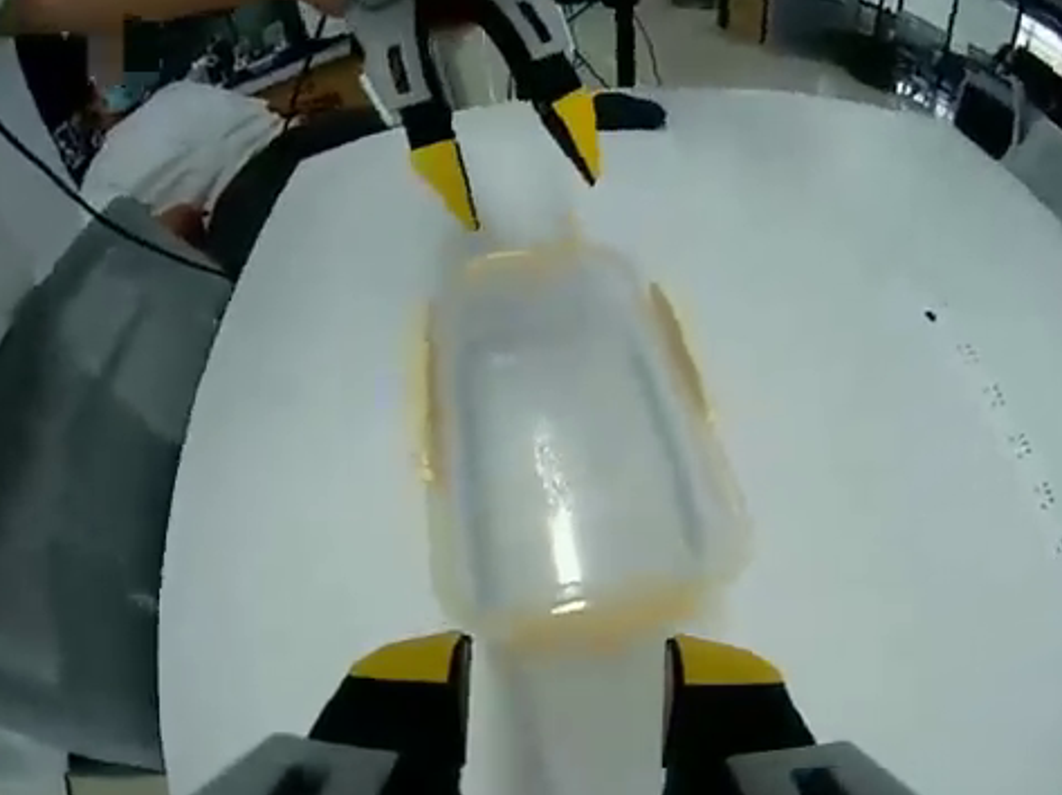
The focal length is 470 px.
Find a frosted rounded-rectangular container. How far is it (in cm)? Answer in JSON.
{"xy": [587, 513], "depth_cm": 23.2}
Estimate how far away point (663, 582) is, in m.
0.208
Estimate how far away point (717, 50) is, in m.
2.969
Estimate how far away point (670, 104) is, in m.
0.517
